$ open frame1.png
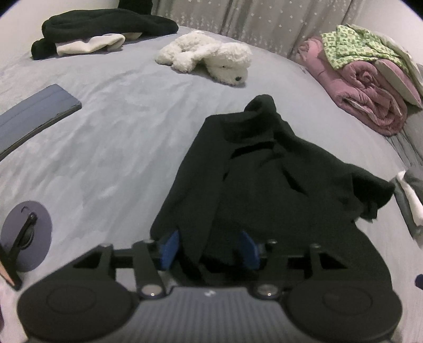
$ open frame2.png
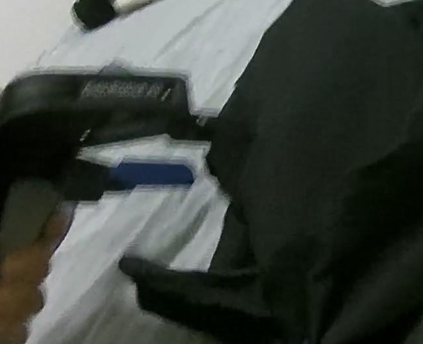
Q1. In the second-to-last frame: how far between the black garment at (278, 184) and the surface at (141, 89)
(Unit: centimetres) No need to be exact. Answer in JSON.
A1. {"answer_cm": 32}

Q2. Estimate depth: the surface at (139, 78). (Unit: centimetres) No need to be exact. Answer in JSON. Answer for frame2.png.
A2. {"answer_cm": 21}

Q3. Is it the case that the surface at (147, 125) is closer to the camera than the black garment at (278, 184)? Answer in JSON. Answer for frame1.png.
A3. {"answer": false}

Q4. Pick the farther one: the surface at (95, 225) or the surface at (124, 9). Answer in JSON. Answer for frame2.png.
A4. {"answer": "surface at (124, 9)"}

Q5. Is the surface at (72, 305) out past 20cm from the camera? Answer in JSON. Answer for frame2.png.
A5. {"answer": true}

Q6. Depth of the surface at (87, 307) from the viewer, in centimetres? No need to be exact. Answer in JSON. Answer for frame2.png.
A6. {"answer_cm": 32}

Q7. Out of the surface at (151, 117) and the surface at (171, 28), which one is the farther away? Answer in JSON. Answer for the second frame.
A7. {"answer": "surface at (171, 28)"}

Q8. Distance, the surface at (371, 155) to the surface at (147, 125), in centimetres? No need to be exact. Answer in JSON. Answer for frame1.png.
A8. {"answer_cm": 69}

